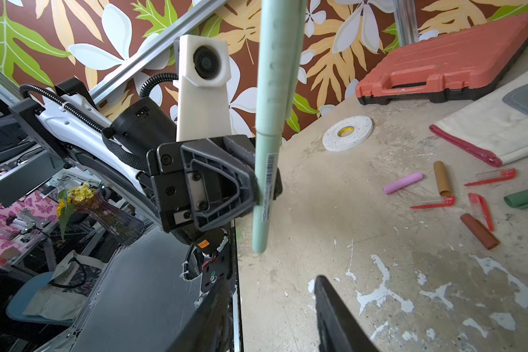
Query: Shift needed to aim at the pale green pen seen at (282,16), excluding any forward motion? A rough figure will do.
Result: 0 inches to the right, then 4 inches up
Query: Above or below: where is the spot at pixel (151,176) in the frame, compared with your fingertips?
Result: above
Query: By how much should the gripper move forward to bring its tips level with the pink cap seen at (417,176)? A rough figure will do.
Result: approximately 9 inches
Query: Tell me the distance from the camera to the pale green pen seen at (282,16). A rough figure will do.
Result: approximately 3 inches
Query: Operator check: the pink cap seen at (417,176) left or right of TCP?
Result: right
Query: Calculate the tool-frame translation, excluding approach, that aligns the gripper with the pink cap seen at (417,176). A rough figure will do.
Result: 9 inches to the right, then 2 inches down
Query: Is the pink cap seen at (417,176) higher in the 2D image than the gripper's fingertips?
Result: yes
